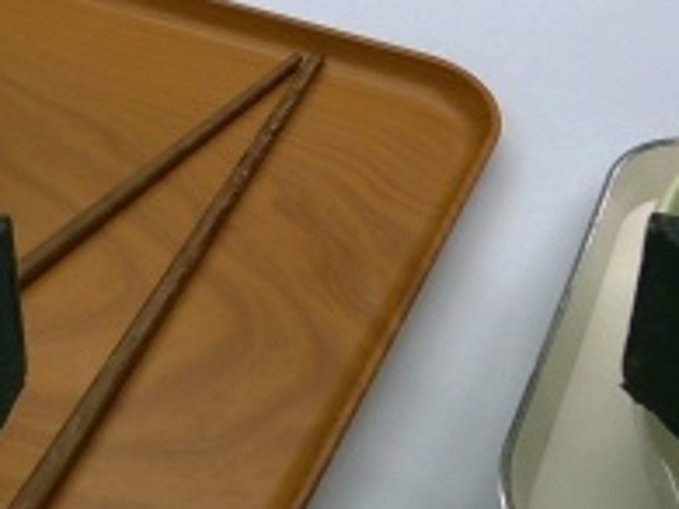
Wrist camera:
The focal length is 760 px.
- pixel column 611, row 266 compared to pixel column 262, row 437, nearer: pixel column 262, row 437
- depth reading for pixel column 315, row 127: 252 millimeters
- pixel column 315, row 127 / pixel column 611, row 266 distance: 100 millimeters
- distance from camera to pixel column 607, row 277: 219 millimeters
